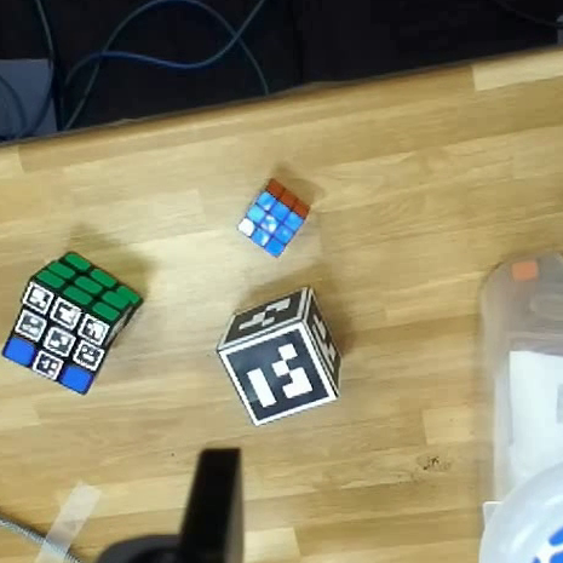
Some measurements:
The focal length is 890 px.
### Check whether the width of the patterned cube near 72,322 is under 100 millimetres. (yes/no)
Yes.

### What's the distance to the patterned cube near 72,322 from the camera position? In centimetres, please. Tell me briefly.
The patterned cube near 72,322 has a depth from the camera of 51.4 centimetres.

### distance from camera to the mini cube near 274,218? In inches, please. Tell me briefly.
The z-distance from the camera to the mini cube near 274,218 is 20.3 inches.

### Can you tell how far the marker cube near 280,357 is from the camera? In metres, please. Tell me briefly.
Measured from the camera, the marker cube near 280,357 is 0.517 metres away.

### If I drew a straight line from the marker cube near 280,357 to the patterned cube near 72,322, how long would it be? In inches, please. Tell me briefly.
distance from the marker cube near 280,357 to the patterned cube near 72,322 is roughly 4.8 inches

